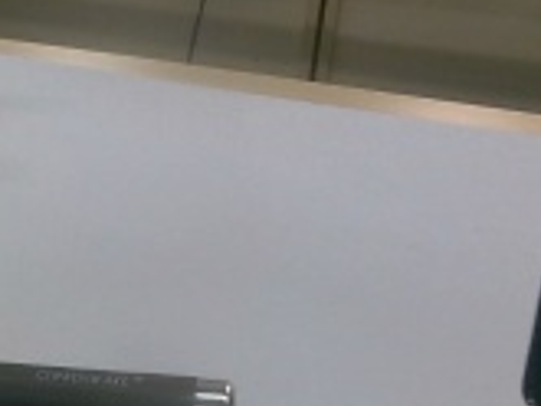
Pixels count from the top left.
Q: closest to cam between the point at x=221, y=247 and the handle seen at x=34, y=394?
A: The handle seen at x=34, y=394
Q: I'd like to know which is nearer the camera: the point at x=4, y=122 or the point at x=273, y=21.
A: The point at x=4, y=122
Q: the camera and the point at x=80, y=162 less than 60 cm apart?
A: Yes
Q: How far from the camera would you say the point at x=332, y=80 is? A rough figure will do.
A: 159 cm
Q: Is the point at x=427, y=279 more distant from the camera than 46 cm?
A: No
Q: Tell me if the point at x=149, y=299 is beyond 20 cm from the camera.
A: Yes
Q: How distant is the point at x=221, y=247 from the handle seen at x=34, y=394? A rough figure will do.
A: 12 cm
